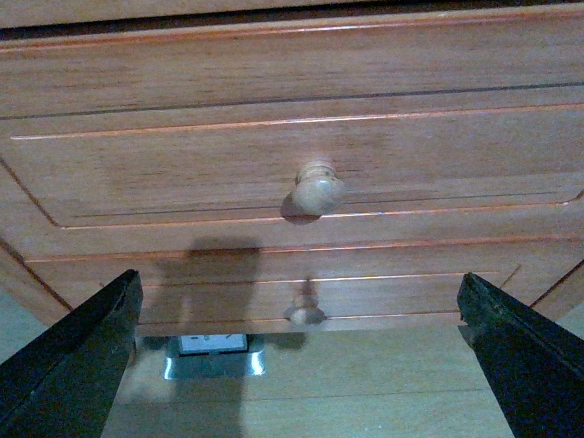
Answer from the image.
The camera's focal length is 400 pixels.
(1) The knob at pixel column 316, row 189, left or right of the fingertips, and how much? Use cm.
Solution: About 1.4 cm right.
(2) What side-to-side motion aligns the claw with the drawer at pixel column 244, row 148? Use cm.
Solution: For the drawer at pixel column 244, row 148: 1.7 cm left.
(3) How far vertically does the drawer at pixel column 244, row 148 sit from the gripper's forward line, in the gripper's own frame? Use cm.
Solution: It's 0.4 cm up.
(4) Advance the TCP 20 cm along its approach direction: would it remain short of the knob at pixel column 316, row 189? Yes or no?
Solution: no
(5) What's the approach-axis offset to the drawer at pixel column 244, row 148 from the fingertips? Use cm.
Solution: Something like 8.2 cm.
